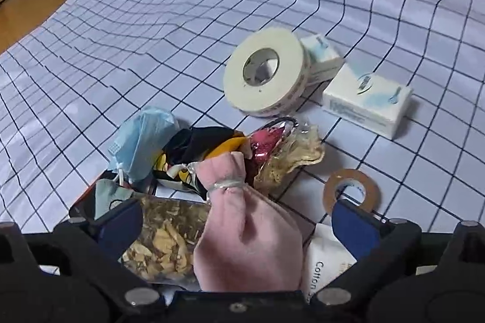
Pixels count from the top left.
How wide is the white tape roll from the gripper's point of view (centimetres)? -> 8.8
Checking: how far is the white tape roll from my camera right now (centimetres)? -> 32.3
